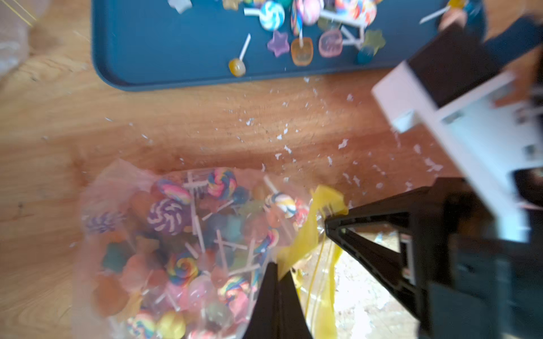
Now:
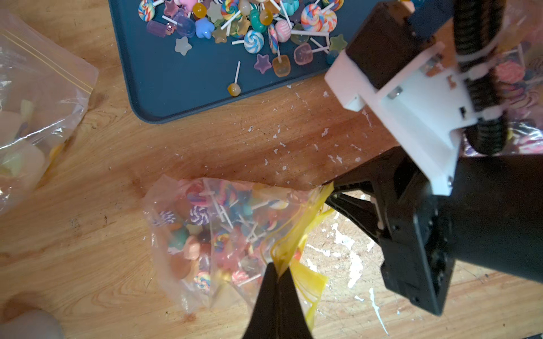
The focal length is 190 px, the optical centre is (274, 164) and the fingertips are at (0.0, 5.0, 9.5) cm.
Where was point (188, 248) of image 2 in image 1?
[129, 273]
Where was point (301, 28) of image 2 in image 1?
[334, 10]
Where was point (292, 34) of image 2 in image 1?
[321, 16]
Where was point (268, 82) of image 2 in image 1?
[282, 67]
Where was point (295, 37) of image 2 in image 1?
[323, 22]
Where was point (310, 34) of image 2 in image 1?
[342, 21]
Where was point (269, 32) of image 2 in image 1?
[294, 7]
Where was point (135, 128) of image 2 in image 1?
[93, 92]
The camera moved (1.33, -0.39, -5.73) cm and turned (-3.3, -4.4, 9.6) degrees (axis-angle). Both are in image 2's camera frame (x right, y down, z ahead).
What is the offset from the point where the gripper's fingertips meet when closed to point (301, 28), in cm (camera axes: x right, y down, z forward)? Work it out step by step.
In image 1: (334, 10)
Lens distortion: small
Without the rotation = (334, 10) rotated by (3.3, 4.4, -9.6) degrees = (324, -23)
Parallax in y = -23 − 28 = -51 px
Pixels from centre = -23 − 164 = -187 px
Depth = (focal length × move down − pixels from centre × move ahead) ÷ parallax = (190 × (-0.39) − (-187) × (-5.73)) ÷ (-51) = (-74.1 − 1071.51) ÷ (-51) = -1145.61 ÷ (-51) = 22.5 cm
Right of the camera ≈ 3.2 cm
Down from the camera ≈ -15.1 cm
From the fingertips = (right, down, depth) − fingertips = (3.2, -15.1, 22.5) − (0.0, 5.0, 9.5) = (3.2, -20.1, 13.0) cm
Between the fingers? no
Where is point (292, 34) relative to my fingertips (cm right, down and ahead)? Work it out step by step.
In image 1: (321, 16)
Lens distortion: small
Without the rotation = (321, 16) rotated by (3.3, 4.4, -9.6) degrees = (311, -13)
Parallax in y = -13 − 34 = -47 px
Pixels from centre = -13 − 164 = -177 px
Depth = (focal length × move down − pixels from centre × move ahead) ÷ parallax = (190 × (-0.39) − (-177) × (-5.73)) ÷ (-47) = (-74.1 − 1014.21) ÷ (-47) = -1088.31 ÷ (-47) = 23.2 cm
Right of the camera ≈ 2.1 cm
Down from the camera ≈ -14.8 cm
From the fingertips = (right, down, depth) − fingertips = (2.1, -14.8, 23.2) − (0.0, 5.0, 9.5) = (2.1, -19.8, 13.7) cm
Between the fingers? no
